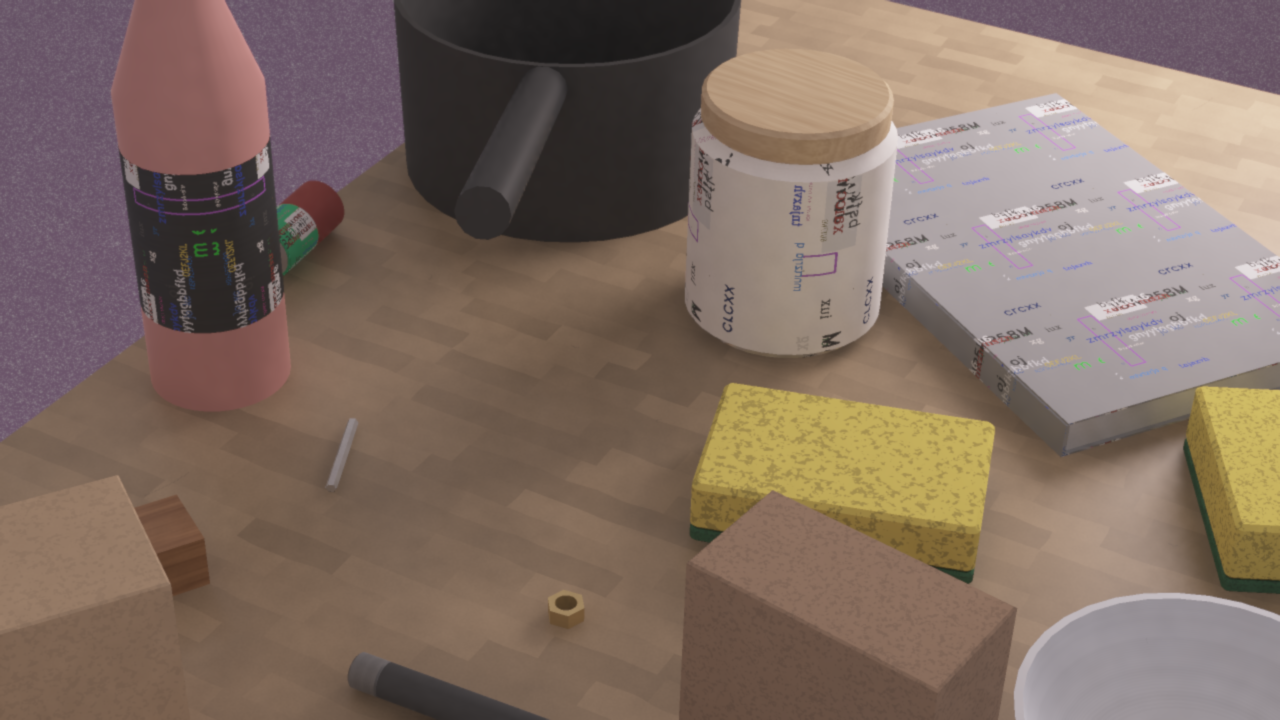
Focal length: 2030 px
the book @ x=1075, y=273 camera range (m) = 0.933
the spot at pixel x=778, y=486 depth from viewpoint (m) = 0.781
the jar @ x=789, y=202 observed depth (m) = 0.849
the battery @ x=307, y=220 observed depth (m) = 0.947
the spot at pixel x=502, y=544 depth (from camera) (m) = 0.793
